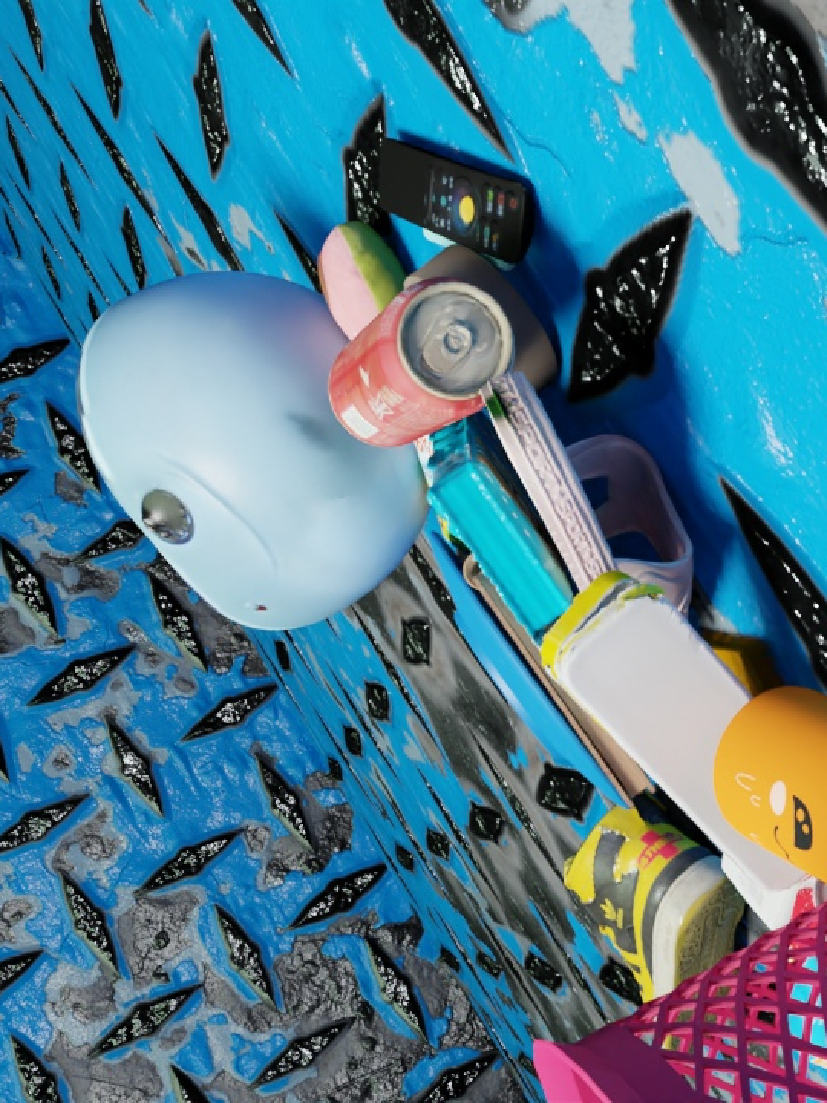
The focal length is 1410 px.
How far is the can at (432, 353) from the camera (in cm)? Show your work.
Opposite edges: (349, 434), (493, 297)
Physical span across the line of sight ≈ 10.2 cm
Apparent span = √((493 - 349)² + (434 - 297)²) = 199 px
Depth = focal length · physical span / apparent span = 1410 · 10.2 / 199 = 72.3 cm
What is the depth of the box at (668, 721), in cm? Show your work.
Opposite edges: (547, 630), (755, 844)
Physical span across the line of sight ≈ 14.5 cm
Apparent span = √((755 - 547)² + (844 - 630)²) = 298 px
Depth = focal length · physical span / apparent span = 1410 · 14.5 / 298 = 68.6 cm
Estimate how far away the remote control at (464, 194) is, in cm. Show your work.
Opposite edges: (378, 177), (532, 227)
Physical span across the line of sight ≈ 8.6 cm
Apparent span = √((532 - 378)² + (227 - 177)²) = 162 px
Depth = focal length · physical span / apparent span = 1410 · 8.6 / 162 = 74.9 cm
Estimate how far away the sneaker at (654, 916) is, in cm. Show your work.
Opposite edges: (606, 813), (709, 968)
Physical span across the line of sight ≈ 13.3 cm
Apparent span = √((709 - 606)² + (968 - 813)²) = 186 px
Depth = focal length · physical span / apparent span = 1410 · 13.3 / 186 = 100.8 cm
